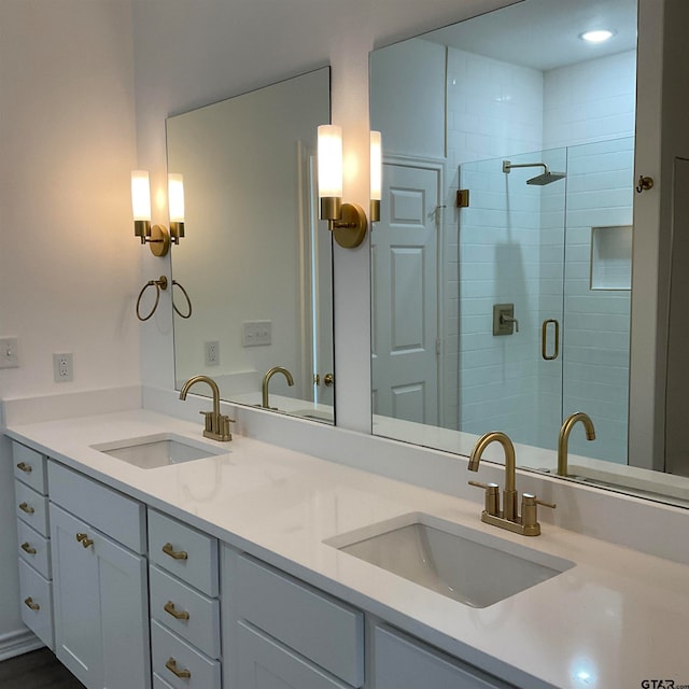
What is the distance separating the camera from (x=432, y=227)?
2.02m

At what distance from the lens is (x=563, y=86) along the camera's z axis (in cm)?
165

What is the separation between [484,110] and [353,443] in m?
0.97

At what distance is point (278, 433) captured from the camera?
2465 mm

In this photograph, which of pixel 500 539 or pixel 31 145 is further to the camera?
pixel 31 145

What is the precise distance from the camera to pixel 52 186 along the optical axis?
2.88 m

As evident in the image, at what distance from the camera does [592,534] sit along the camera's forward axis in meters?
1.60

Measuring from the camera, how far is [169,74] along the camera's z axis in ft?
9.48

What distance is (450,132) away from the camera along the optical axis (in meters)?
1.94

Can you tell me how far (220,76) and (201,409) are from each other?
1.20 m

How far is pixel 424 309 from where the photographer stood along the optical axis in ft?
6.73

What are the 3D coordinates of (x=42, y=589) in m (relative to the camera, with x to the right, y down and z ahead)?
(-1.07, 0.87, 2.68)

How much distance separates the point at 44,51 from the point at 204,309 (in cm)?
113

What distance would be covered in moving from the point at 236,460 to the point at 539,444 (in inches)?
37.7

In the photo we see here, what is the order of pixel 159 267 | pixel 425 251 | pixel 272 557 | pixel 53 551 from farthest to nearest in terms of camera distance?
pixel 159 267 > pixel 53 551 > pixel 425 251 > pixel 272 557

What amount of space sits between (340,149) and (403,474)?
92 centimetres

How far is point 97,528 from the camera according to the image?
89.1 inches

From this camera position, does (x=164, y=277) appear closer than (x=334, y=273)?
No

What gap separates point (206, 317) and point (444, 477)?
131 centimetres

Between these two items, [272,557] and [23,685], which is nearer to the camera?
[272,557]

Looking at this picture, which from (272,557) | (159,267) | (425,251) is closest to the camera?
(272,557)

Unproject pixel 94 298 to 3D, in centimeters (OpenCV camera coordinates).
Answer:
(-101, -18, 303)

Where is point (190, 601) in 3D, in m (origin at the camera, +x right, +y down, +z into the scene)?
(-0.38, 0.63, 1.86)
